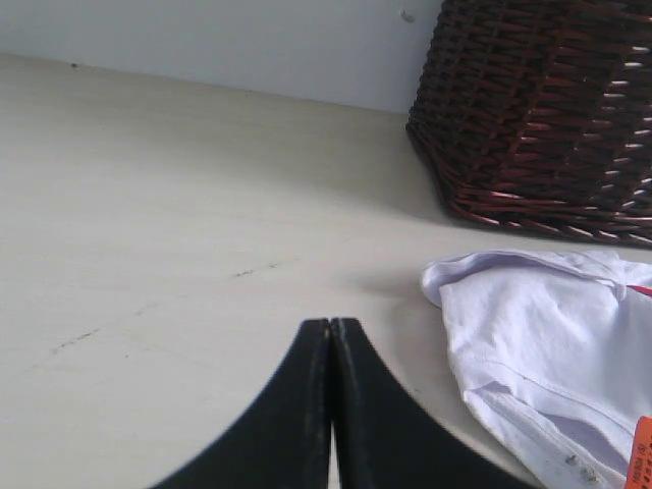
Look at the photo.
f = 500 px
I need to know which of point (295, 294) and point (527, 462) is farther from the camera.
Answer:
point (295, 294)
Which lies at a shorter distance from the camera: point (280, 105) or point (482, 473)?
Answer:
point (482, 473)
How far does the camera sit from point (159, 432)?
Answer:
270 millimeters
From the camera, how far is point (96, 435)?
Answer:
263 millimeters
